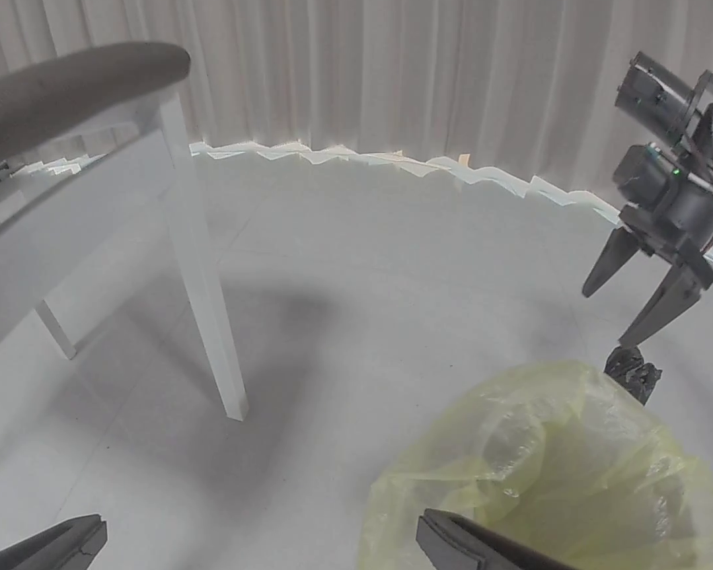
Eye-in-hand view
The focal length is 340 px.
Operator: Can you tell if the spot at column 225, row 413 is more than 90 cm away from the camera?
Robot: No
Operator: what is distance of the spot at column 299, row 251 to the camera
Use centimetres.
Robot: 78.8
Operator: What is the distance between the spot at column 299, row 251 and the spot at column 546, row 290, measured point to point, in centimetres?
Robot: 57.4
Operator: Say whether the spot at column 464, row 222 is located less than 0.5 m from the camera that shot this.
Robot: No
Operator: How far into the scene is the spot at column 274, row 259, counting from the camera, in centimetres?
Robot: 76.0
